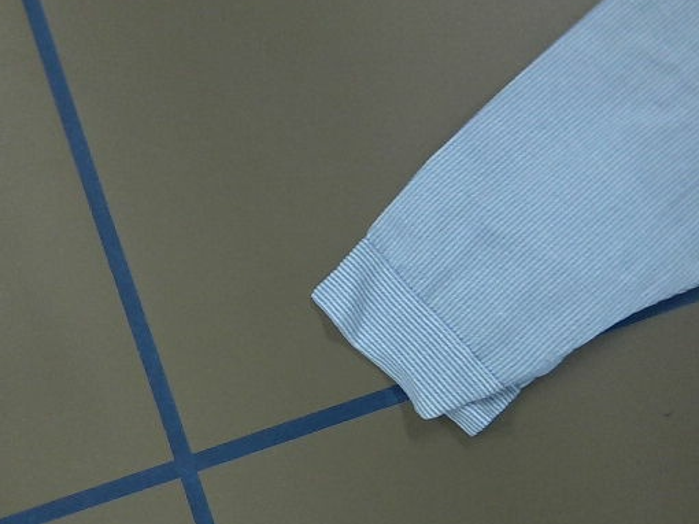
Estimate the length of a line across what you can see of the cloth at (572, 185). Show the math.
Physical size ≈ 14.1 cm
Edges: (495, 98), (671, 295)
Size in pixels = √((671 - 495)² + (295 - 98)²) = 264 px
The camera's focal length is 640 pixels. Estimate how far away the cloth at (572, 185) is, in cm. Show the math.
Depth = focal length × physical size / size in pixels = 640 × 14.1 / 264 = 34.2 cm
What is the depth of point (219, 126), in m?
0.354
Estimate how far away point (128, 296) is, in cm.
35.3
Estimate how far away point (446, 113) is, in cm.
34.9
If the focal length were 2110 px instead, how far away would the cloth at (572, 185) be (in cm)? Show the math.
Depth = focal length × physical size / size in pixels = 2110 × 14.1 / 264 = 112.7 cm
